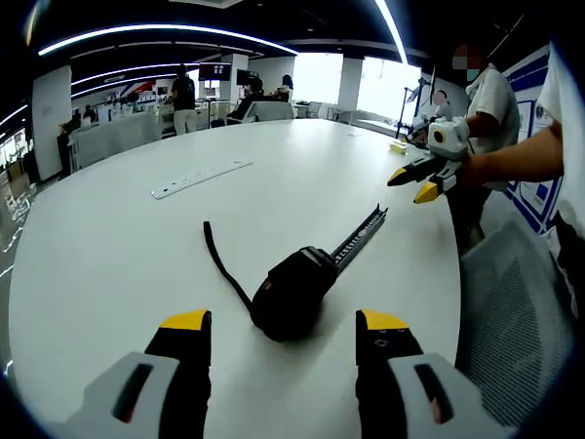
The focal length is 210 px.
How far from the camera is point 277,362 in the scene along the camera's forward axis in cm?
16.0

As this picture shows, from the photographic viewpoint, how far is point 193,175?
1.565ft

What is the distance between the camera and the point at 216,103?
3.24 m

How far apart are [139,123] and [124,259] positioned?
0.88 metres

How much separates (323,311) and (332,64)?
6.62 metres

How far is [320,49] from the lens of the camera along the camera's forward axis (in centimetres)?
463.7

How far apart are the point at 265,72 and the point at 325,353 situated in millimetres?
7666

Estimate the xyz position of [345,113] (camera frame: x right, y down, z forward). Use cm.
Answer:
(145.5, -290.0, 495.9)

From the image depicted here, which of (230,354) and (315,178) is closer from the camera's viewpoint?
(230,354)

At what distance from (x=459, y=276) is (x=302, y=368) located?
1.023 ft

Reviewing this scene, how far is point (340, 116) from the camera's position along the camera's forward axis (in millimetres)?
5068

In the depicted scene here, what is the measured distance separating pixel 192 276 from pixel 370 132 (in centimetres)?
190.3

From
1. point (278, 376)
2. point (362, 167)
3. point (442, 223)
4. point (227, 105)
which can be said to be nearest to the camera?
point (278, 376)

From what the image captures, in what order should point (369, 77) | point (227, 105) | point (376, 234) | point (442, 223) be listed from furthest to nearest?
point (369, 77) > point (227, 105) > point (442, 223) > point (376, 234)

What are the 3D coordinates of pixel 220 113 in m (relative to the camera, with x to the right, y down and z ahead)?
(-1.383, -2.048, 3.420)

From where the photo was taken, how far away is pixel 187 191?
0.41 meters

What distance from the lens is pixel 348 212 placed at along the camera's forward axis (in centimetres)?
40.4

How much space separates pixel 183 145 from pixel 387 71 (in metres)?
5.84

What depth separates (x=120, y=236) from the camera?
0.859 ft

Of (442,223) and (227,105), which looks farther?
(227,105)

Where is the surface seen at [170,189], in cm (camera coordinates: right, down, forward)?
(-27.8, -6.8, 40.4)

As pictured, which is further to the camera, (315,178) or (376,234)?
(315,178)

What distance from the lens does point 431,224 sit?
40.2 centimetres
